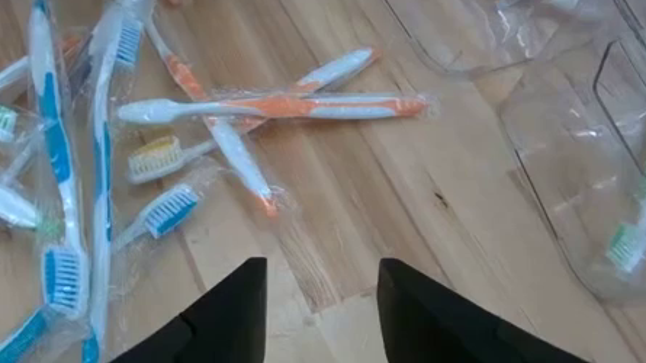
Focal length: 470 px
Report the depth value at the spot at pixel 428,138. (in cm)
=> 30.2cm
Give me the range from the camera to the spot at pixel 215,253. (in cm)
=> 23.3cm
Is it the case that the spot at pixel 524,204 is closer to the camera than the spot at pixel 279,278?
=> no
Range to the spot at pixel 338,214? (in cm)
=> 26.1cm
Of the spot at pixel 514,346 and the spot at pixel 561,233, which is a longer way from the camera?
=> the spot at pixel 561,233
